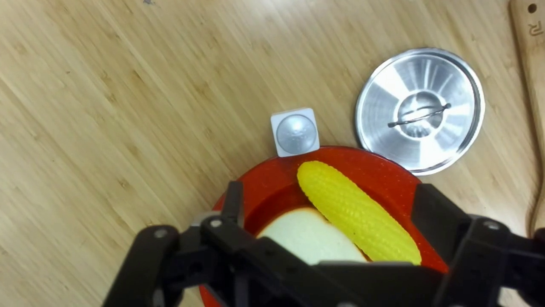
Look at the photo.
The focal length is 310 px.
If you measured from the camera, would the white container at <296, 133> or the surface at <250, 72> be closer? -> The white container at <296, 133>, I think.
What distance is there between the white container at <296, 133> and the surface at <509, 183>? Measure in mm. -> Around 232 mm.
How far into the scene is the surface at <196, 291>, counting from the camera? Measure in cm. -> About 34.7 cm from the camera.
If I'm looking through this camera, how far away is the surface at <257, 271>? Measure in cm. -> It's 8.6 cm away.
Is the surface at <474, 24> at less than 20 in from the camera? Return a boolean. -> True
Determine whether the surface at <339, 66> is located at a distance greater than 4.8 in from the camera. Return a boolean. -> True
